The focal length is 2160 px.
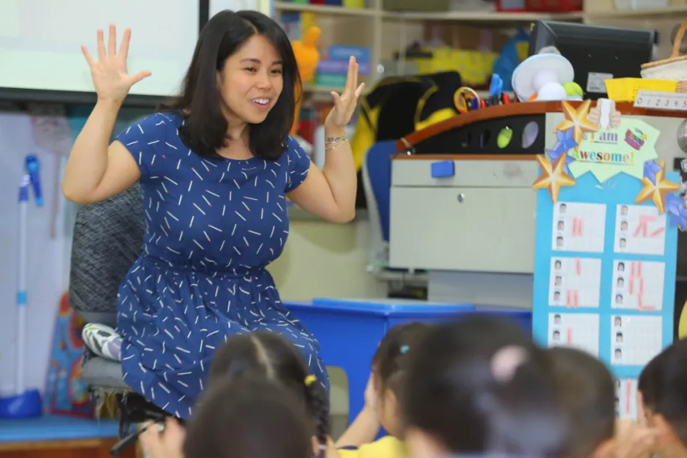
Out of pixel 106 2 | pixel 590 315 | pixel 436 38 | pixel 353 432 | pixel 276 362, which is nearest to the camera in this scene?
pixel 276 362

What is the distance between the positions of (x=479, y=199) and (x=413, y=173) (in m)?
0.33

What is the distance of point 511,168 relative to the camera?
4.58 metres

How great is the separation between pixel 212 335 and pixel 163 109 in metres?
0.57

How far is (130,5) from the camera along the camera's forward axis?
567 cm

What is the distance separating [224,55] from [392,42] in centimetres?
542

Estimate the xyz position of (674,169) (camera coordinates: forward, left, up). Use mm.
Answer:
(4624, -708, 128)

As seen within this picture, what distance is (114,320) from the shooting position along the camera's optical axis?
4583mm

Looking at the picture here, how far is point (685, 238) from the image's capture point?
4.62 meters

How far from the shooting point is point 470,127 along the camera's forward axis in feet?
15.8

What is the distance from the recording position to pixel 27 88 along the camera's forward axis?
5.31m

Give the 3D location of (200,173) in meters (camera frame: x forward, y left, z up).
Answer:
(3.90, 0.26, 0.10)

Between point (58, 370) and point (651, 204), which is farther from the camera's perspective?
point (58, 370)

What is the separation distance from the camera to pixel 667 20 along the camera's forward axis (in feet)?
28.2

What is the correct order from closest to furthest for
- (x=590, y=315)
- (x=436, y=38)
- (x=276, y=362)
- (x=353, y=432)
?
(x=276, y=362), (x=353, y=432), (x=590, y=315), (x=436, y=38)

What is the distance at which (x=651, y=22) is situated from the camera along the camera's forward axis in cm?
861

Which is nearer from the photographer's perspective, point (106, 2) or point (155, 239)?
point (155, 239)

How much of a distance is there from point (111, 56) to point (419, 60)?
5.32m

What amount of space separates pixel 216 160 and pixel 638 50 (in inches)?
66.2

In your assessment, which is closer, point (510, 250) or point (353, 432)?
point (353, 432)

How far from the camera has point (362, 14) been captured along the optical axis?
29.1 feet

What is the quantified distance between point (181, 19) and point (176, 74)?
16cm

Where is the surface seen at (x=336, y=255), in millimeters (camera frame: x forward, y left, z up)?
(6129, 19, -75)
